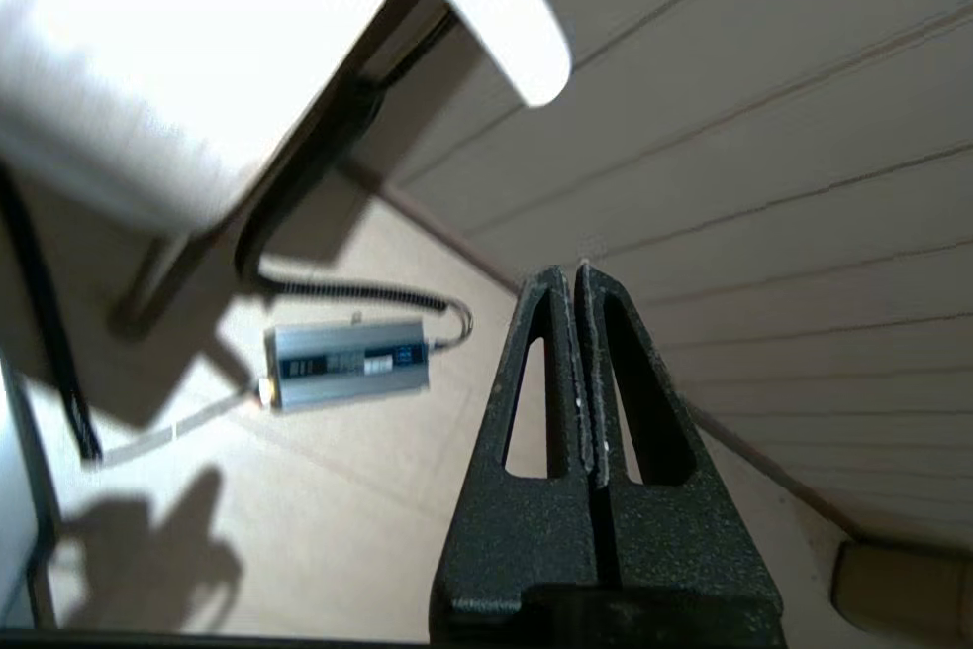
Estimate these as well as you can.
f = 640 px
the grey power box - width (cm) = 11.1
depth to the grey power box (cm) = 100.0
